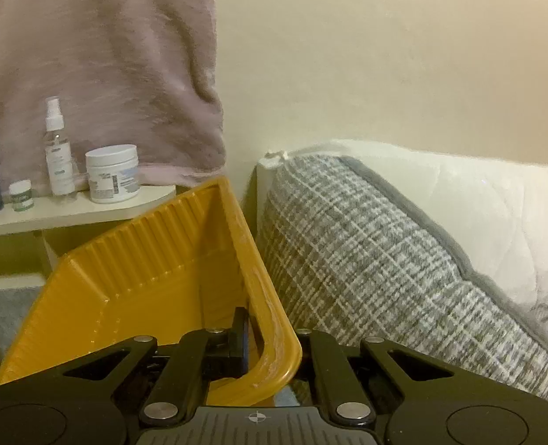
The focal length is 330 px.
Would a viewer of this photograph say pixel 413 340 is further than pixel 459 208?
No

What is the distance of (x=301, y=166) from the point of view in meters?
0.308

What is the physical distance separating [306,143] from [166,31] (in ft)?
0.833

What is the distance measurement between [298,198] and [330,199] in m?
0.033

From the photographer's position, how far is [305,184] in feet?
0.929

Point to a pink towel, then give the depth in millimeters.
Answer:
(81, 43), 295 millimeters

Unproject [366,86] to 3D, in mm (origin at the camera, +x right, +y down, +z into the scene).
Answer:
(146, -213, 467)

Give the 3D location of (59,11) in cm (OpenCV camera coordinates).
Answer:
(-25.0, -25.8, 26.7)

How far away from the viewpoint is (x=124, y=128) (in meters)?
0.354

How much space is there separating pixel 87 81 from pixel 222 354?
371 mm

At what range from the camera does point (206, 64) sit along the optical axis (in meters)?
0.348

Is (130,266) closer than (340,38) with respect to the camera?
Yes

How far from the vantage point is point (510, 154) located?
61.5 centimetres

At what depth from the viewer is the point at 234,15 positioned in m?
0.374

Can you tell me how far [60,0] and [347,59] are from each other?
405 millimetres

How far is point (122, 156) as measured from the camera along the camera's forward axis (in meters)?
0.318

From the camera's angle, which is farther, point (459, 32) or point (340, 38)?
point (459, 32)

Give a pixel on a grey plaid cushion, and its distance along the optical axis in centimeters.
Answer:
(389, 267), 20.3 centimeters

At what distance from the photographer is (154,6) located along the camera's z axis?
12.00 inches
